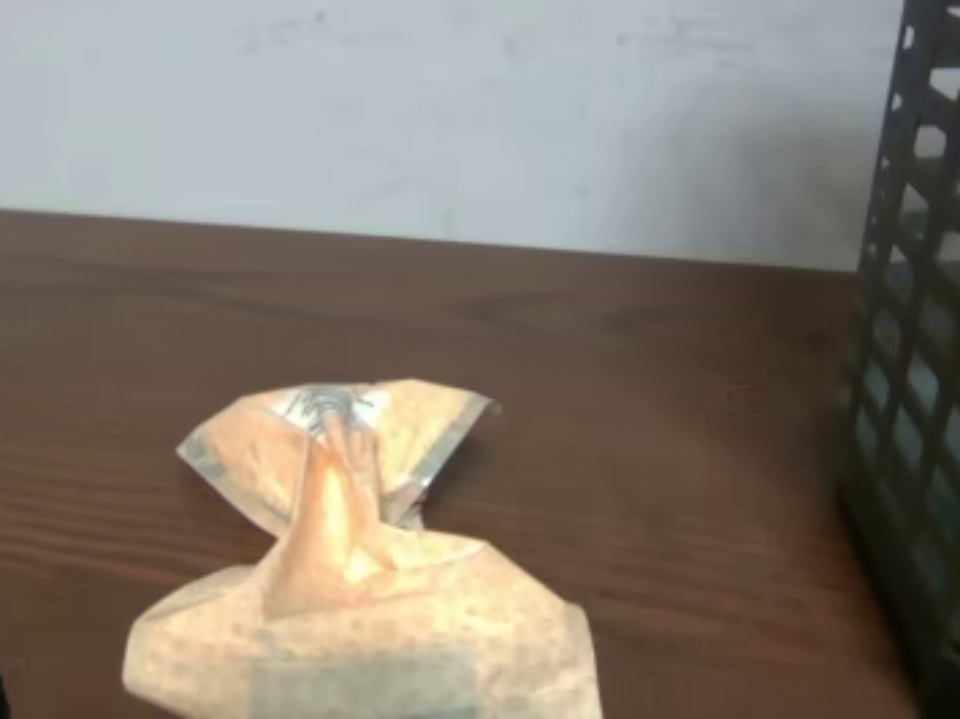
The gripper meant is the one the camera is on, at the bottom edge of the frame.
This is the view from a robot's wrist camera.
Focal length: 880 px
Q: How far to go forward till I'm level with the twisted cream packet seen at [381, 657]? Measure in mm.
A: approximately 128 mm
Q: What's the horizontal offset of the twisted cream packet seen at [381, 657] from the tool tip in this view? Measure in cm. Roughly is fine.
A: left 1 cm
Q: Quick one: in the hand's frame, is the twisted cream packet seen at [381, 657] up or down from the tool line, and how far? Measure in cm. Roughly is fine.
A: down 12 cm
